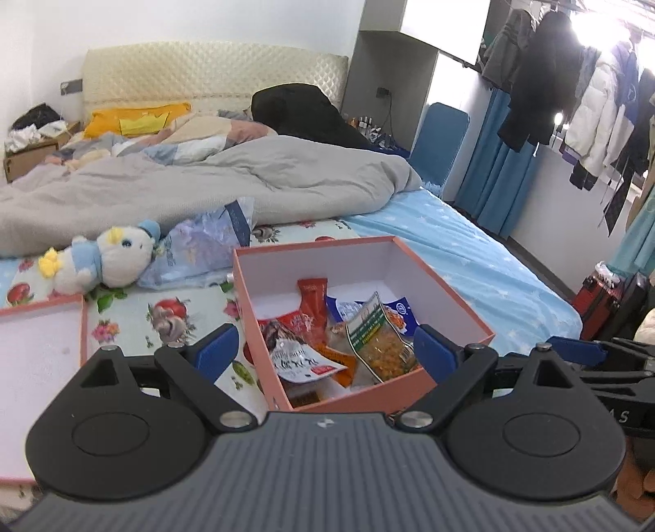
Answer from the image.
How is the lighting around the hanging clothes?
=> Very bright, partly overexposed
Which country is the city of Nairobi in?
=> Nairobi is in Kenya.
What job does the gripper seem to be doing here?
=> It seems to be packing snack packets into a box or taking them out.
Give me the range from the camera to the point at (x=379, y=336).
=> 473 millimetres
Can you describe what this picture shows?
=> A black gripper faces a bed with an open pink box of packaged snacks, a plush toy and rumpled bedding on it, while clothes hang in the background.
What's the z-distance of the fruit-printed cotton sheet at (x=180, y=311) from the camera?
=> 506 millimetres
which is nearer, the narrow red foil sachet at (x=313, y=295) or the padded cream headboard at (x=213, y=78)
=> the narrow red foil sachet
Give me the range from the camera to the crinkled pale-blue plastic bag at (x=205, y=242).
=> 570 millimetres
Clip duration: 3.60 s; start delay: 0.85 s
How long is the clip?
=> The clip lasts 3.60 s.
